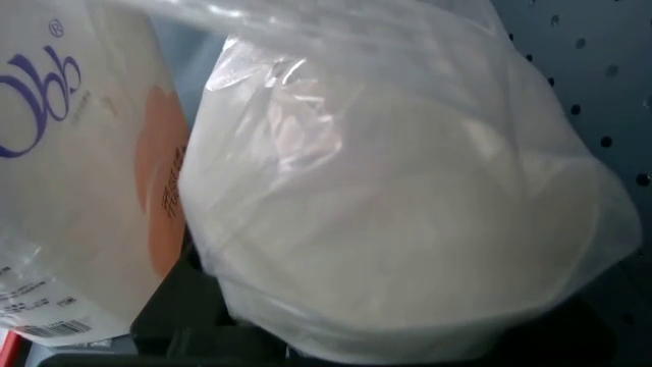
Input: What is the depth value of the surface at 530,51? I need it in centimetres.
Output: 22.9 centimetres from the camera.
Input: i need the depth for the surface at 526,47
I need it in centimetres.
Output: Looks like 23.2 centimetres.
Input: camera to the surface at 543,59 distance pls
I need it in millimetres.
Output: I'd estimate 219 millimetres.
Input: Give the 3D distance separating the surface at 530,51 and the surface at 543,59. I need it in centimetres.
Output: ~1.4 centimetres
